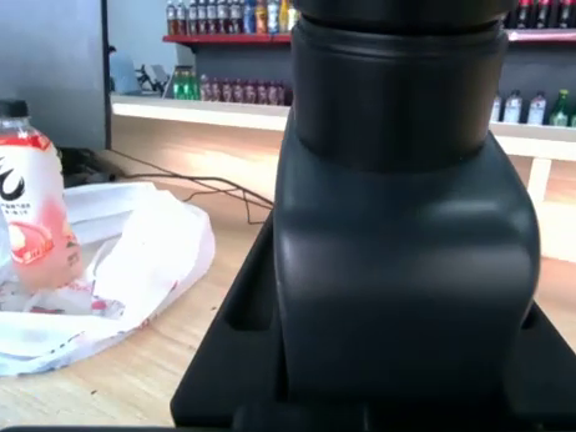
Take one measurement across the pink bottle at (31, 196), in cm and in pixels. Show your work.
True size: about 19.1 cm
Edges: (2, 100), (58, 286)
Size in pixels = sqrt((58 - 2)^2 + (286 - 100)^2) = 194 px
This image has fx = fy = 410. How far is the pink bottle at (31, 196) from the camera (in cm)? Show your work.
Distance = focal length * true size / size in pixels = 410 * 19.1 / 194 = 40.4 cm
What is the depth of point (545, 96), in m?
1.753
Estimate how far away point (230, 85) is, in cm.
226.2
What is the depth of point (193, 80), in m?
2.344
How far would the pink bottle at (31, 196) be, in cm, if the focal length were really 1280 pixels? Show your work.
Distance = focal length * true size / size in pixels = 1280 * 19.1 / 194 = 126.0 cm
